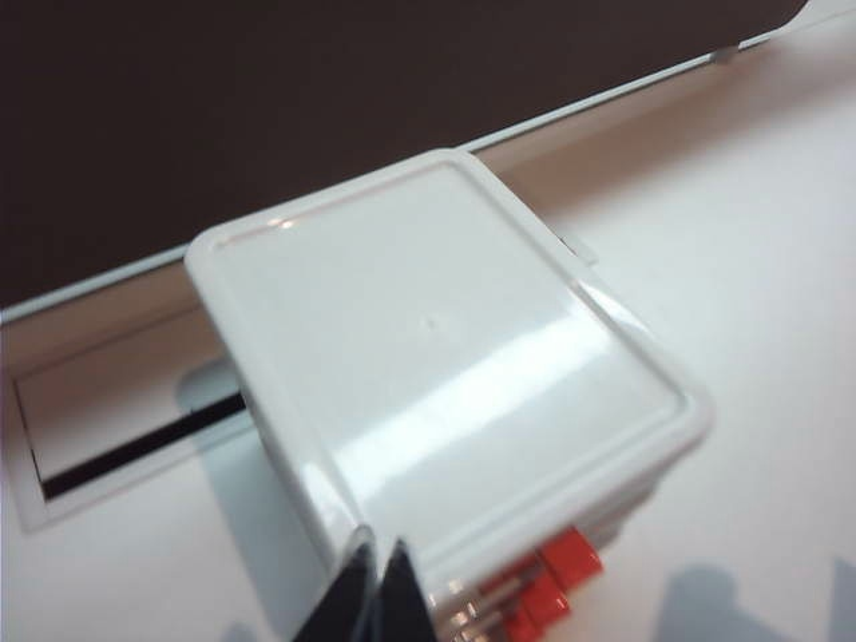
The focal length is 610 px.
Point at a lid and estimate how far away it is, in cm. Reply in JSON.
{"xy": [452, 393], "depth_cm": 19.8}
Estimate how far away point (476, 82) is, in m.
0.440
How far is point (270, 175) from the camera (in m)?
0.401
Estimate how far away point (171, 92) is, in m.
0.319
